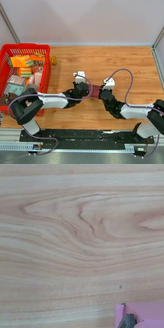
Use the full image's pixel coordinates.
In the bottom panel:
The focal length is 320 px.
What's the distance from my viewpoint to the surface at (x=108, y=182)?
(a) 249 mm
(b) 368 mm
(a) 249 mm
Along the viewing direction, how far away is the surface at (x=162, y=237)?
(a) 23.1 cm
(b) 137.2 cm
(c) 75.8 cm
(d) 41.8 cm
(a) 23.1 cm
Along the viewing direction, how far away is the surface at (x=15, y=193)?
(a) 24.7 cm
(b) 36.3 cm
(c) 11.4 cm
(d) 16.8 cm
(a) 24.7 cm
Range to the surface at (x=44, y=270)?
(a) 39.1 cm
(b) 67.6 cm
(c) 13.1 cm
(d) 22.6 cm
(d) 22.6 cm
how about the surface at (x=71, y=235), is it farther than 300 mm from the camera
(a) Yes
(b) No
(b) No
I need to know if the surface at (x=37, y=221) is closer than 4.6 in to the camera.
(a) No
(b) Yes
(a) No
